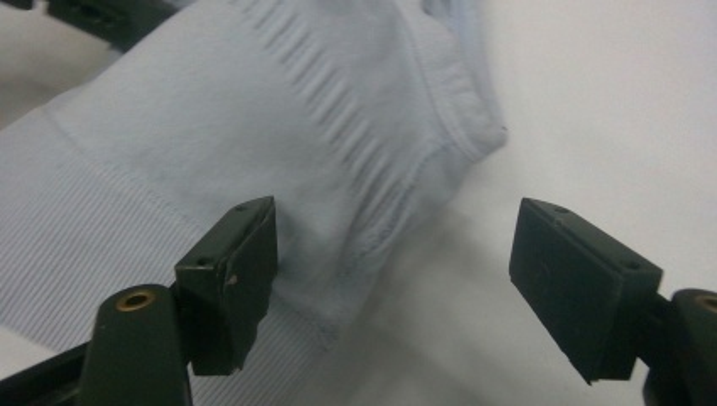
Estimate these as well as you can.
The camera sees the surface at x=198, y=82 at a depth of 12 cm.
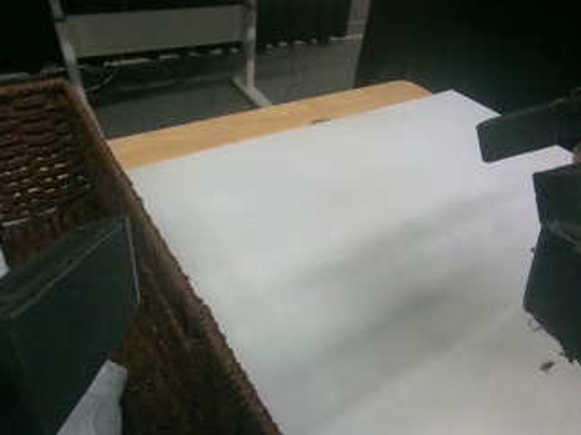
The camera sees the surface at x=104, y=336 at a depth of 7 cm.
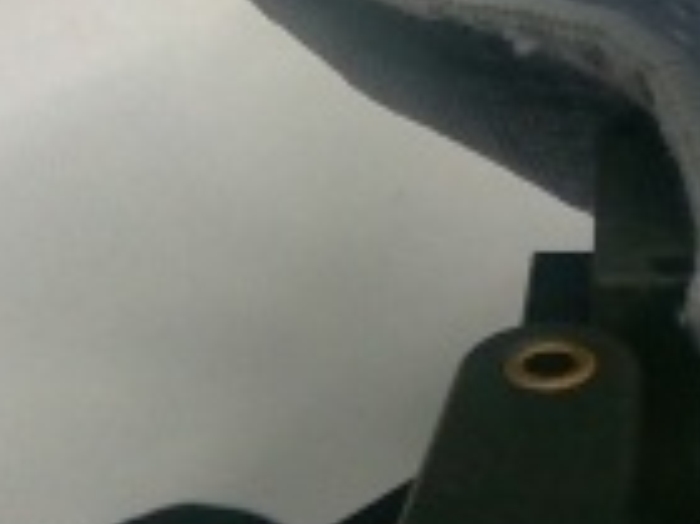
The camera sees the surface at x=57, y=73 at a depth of 29 cm.
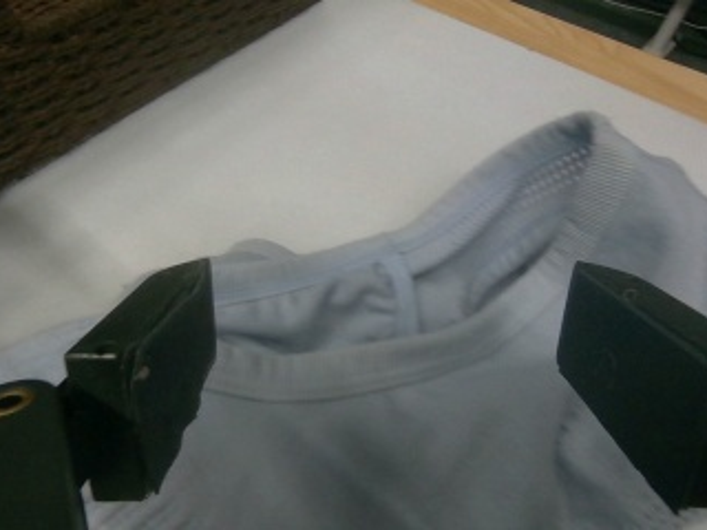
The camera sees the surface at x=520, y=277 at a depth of 21 cm.
